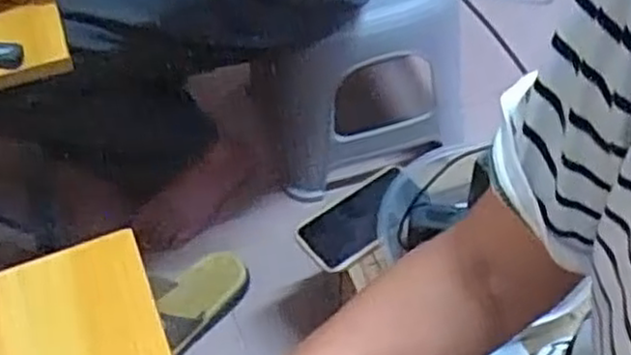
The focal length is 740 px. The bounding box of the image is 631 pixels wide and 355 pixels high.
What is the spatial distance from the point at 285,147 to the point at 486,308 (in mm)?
722

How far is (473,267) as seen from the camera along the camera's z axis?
367mm

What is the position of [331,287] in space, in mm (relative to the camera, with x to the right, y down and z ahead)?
(23, 154, 1017)

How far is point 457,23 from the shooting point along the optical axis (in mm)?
1031

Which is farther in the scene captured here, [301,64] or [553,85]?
[301,64]

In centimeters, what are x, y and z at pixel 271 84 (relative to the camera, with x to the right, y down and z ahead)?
(-5.7, -11.9, 96.2)

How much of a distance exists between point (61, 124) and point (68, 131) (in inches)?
0.61

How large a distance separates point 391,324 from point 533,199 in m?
0.10

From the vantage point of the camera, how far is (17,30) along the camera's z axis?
2.272 ft

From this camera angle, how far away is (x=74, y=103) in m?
0.90

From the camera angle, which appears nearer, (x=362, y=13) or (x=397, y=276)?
(x=397, y=276)

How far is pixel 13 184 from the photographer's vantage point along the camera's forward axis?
986 mm

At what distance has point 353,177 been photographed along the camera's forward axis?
3.822 ft

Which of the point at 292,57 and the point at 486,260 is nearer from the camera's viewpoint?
the point at 486,260

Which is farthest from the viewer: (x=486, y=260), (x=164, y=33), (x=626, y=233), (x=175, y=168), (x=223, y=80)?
(x=175, y=168)

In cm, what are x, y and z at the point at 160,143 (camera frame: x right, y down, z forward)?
(-20.9, -4.4, 100.2)

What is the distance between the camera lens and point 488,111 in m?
1.15

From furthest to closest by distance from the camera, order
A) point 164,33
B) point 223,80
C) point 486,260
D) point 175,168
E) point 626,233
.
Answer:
point 175,168 > point 223,80 > point 164,33 > point 486,260 > point 626,233

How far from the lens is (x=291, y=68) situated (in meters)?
0.95

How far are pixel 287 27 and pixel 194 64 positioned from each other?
0.390 feet

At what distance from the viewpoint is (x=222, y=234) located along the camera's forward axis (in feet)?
3.67

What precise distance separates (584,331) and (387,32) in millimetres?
604

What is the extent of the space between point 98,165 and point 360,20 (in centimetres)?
40.2
